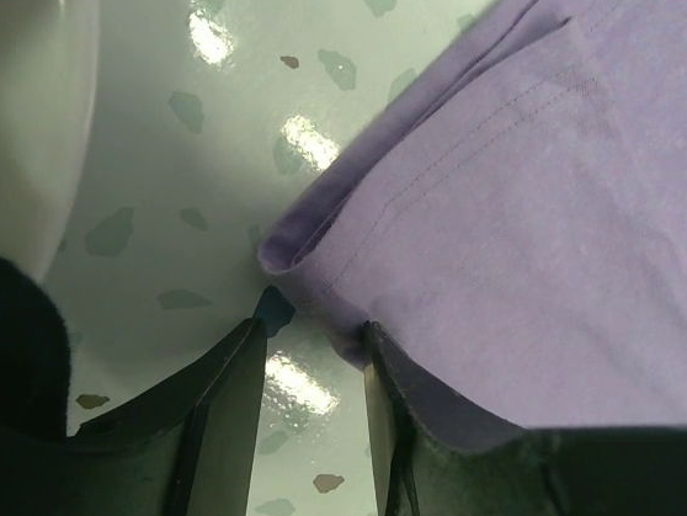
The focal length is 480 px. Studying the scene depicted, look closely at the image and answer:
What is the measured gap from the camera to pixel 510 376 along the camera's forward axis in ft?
0.590

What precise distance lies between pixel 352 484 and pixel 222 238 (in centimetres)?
10.4

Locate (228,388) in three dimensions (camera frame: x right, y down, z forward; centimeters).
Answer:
(-2.3, 2.6, 9.6)

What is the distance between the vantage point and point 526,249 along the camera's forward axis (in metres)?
0.166

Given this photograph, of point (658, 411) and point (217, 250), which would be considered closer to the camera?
point (217, 250)

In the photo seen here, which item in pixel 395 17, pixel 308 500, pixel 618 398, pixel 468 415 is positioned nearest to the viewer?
pixel 468 415

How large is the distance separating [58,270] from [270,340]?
0.064 metres

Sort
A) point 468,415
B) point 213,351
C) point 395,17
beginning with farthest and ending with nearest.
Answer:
point 395,17, point 213,351, point 468,415

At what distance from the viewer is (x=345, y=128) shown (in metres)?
0.141

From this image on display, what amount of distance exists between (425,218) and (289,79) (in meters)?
0.059

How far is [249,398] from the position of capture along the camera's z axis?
119mm

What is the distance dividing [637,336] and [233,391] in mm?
168

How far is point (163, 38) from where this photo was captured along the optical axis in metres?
0.123

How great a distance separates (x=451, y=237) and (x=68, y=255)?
0.115m

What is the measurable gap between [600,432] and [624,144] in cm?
16.3

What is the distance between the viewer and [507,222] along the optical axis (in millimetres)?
161

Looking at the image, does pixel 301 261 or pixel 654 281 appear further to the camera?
pixel 654 281

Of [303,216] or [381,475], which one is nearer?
[381,475]

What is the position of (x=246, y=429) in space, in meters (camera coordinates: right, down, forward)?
(-0.024, 0.042, 0.117)

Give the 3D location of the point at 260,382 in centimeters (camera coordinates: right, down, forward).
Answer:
(-2.4, 3.5, 13.7)

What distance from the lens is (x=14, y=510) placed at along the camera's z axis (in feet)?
0.124

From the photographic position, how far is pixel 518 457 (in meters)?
0.036

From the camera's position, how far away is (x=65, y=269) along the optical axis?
13.3 centimetres
